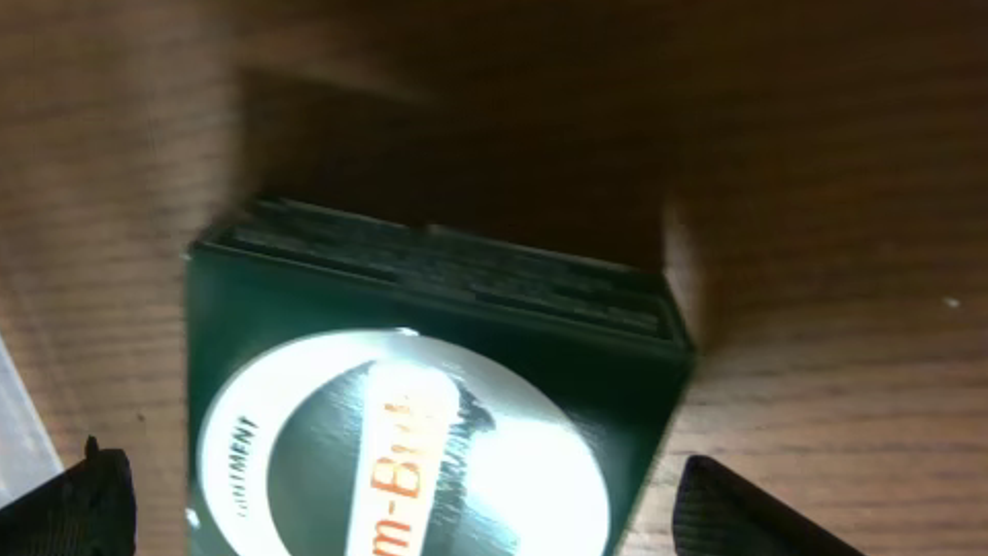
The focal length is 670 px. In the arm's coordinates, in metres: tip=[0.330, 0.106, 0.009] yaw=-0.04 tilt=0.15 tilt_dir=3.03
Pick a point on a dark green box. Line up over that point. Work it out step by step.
Dark green box: pixel (439, 369)
Going straight down, the gripper lands at: (402, 507)
Offset right in the image ≈ 0.005 m
Offset up in the image ≈ 0.026 m
Image right, in the arm's axes = (cos(yaw), sin(yaw)) = (cos(-0.04), sin(-0.04)) = (0.999, -0.040)
Image up, in the arm's axes = (-sin(yaw), cos(yaw)) = (0.040, 0.999)
Move = offset right × image right + offset up × image up = 0.005 × (0.999, -0.040) + 0.026 × (0.040, 0.999) = (0.006, 0.026) m
New position = tip + move = (0.330, 0.106) + (0.006, 0.026) = (0.336, 0.132) m
Length of the move = √(0.006² + 0.026²) = 0.027 m
Already lined up (within 0.02 m)? 0.027 ≥ 0.02, so no
